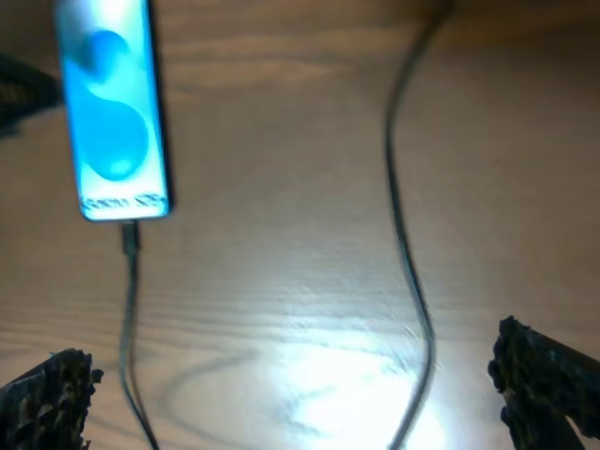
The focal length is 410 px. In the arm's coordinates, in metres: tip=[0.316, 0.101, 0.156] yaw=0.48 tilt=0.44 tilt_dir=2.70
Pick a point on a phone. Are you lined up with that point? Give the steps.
Phone: pixel (105, 30)
Where the gripper would land: (350, 258)
Gap right in the image ≈ -0.163 m
Gap up in the image ≈ 0.149 m
Image right, in the arm's axes = (cos(yaw), sin(yaw)) = (cos(0.48), sin(0.48)) = (0.887, 0.462)
Image up, in the arm's axes = (-sin(yaw), cos(yaw)) = (-0.462, 0.887)
Move = gap right * image right + gap up * image up = -0.163 * (0.887, 0.462) + 0.149 * (-0.462, 0.887) = (-0.213, 0.057) m
Goal = tip + move = (0.316, 0.101) + (-0.213, 0.057) = (0.103, 0.158) m
Length of the move = sqrt((-0.213)^2 + 0.057^2) = 0.220 m
Lined up (within 0.02 m)? 0.220 >= 0.02, so no
